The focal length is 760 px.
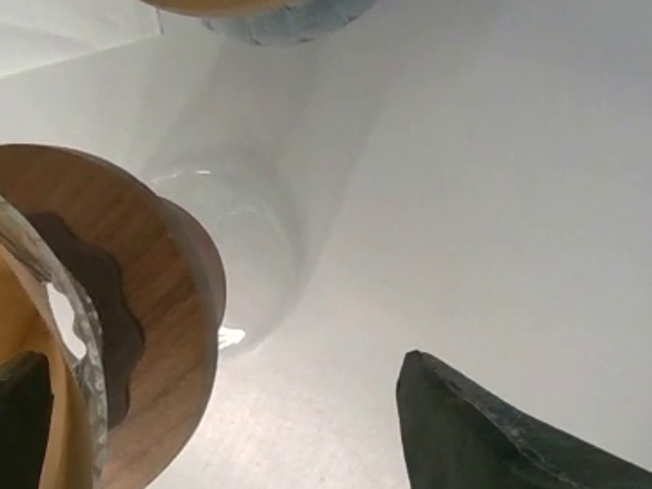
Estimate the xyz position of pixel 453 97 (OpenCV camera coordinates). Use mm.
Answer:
(49, -57, 307)

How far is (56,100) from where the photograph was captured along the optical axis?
1.095 ft

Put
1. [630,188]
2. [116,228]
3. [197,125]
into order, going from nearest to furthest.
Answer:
[116,228], [630,188], [197,125]

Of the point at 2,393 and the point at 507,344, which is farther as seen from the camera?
the point at 507,344

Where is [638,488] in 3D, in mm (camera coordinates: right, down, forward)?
(34, 26, 85)

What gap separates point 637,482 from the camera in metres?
0.09

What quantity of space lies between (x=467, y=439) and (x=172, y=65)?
0.25m

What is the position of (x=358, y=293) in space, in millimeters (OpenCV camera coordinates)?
(13, 21, 320)

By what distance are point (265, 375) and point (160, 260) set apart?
0.16 metres

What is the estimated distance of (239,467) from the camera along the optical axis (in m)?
0.34

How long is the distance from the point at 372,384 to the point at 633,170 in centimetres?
13.0

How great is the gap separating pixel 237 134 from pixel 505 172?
110 mm

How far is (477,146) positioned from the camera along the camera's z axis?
1.009 ft

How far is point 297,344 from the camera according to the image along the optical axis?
0.33 meters

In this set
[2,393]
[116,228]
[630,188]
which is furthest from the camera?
[630,188]

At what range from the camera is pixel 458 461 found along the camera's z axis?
0.11 meters

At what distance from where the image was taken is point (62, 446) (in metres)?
0.13

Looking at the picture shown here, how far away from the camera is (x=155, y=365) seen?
181 millimetres

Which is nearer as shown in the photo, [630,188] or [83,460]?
[83,460]

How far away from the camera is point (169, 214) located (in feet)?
0.61

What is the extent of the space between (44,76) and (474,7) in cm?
18.6

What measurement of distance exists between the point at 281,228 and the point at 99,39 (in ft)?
0.38

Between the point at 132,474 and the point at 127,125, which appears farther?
the point at 127,125
